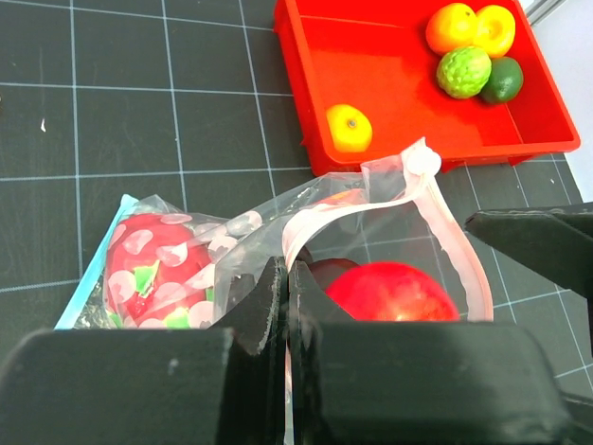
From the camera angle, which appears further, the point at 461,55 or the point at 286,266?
the point at 461,55

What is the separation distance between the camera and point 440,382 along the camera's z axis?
3.1 centimetres

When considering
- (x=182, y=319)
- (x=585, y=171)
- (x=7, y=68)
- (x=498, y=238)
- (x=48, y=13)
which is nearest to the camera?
(x=498, y=238)

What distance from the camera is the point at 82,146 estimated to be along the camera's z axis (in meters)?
0.391

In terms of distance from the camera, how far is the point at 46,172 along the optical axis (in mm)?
371

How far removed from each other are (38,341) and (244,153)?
0.430 meters

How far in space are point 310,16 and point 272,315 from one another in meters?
0.561

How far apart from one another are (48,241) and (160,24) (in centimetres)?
30.0

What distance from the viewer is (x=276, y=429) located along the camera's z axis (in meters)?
0.077

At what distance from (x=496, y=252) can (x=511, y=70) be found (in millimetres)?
288

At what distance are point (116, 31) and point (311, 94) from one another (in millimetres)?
250

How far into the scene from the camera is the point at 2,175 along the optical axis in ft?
1.172

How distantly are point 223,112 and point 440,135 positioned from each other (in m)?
0.328

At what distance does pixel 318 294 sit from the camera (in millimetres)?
105

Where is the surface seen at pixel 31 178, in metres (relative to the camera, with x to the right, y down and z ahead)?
(-0.263, -0.044, 0.365)

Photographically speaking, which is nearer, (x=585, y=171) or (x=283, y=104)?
(x=283, y=104)

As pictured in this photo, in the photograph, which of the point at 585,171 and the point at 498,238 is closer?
the point at 498,238

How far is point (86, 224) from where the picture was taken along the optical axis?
369 mm

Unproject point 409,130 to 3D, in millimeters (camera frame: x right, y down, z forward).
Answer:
(167, -136, 549)

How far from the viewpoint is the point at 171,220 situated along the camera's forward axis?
31.9 cm

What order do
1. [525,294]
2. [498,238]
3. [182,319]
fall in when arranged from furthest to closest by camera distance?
[525,294] → [182,319] → [498,238]

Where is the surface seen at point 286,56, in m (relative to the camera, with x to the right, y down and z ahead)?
(-0.013, -0.222, 0.495)

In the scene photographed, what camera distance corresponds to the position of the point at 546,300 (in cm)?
54.4
